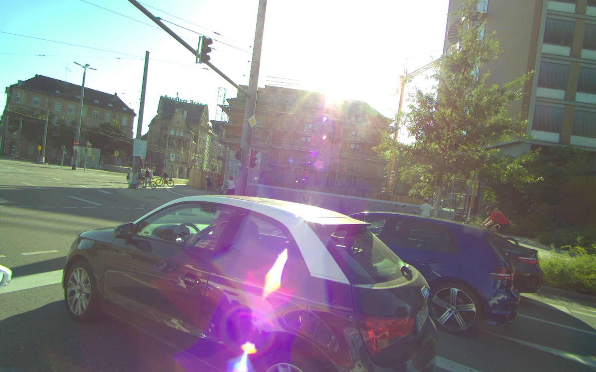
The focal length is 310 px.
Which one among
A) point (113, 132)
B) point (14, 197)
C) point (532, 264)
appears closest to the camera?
point (532, 264)

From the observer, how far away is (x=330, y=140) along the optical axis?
1470 inches

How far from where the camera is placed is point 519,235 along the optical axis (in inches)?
877

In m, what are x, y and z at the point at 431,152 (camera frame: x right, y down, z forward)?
(3.93, -1.18, 9.07)

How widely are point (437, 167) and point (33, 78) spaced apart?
315 ft

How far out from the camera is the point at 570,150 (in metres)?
22.5

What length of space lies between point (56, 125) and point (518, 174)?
306 feet

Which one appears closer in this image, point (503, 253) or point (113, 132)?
point (503, 253)

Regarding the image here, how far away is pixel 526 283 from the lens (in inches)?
231

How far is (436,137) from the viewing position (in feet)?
29.5

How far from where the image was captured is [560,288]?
25.2 ft

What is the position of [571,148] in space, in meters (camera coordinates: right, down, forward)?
(20.35, -3.32, 22.90)

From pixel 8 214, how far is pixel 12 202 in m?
2.77

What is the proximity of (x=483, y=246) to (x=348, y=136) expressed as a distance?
115 feet

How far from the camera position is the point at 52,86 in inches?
2931

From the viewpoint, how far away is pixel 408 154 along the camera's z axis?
9598 millimetres

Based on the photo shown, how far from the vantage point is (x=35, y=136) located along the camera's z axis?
65076 millimetres

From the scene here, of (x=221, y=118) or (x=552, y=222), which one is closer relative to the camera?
(x=552, y=222)

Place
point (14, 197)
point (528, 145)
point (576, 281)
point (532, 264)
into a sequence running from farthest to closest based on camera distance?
point (528, 145) > point (14, 197) > point (576, 281) > point (532, 264)

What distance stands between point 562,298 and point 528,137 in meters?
3.80

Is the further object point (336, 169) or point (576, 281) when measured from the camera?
point (336, 169)

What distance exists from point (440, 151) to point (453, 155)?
0.78 meters

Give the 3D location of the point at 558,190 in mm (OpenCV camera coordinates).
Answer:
(18005, -235, 21256)
